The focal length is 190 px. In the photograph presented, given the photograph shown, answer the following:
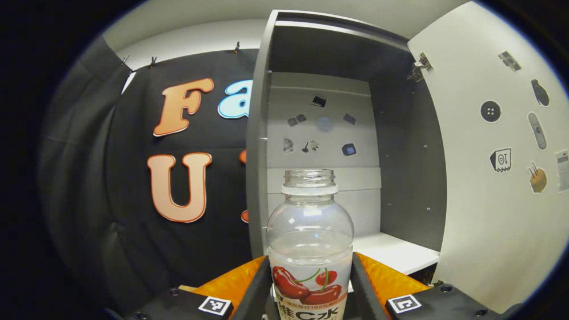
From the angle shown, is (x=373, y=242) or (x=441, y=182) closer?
(x=441, y=182)

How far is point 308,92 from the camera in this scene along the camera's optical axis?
0.231 m

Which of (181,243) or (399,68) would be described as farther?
(181,243)

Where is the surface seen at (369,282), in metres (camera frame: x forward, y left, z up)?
(0.073, -0.045, -0.078)

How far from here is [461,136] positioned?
9.0 centimetres

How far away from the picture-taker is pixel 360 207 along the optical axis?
0.651 feet

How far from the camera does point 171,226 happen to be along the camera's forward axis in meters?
0.246

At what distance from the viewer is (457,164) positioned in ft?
0.306

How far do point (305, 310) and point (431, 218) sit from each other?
136 mm

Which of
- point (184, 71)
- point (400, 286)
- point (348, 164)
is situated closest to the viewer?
point (400, 286)

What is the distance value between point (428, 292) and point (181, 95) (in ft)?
1.405

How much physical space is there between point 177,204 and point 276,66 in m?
0.266

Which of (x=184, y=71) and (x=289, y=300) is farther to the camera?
(x=184, y=71)

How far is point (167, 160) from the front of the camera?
0.263 metres

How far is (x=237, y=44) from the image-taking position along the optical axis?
33.5cm

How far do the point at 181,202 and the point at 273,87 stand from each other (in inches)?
9.12

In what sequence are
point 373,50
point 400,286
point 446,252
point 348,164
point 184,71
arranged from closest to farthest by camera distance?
point 400,286 → point 446,252 → point 373,50 → point 348,164 → point 184,71

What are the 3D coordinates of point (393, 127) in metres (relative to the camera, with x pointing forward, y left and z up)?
(0.187, -0.125, 0.047)

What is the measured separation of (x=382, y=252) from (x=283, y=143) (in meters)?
0.169

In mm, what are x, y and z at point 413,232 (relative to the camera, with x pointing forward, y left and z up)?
(136, -125, -80)

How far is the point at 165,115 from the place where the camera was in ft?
0.934

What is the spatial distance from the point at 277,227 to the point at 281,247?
0.014 metres

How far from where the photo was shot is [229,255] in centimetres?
23.9
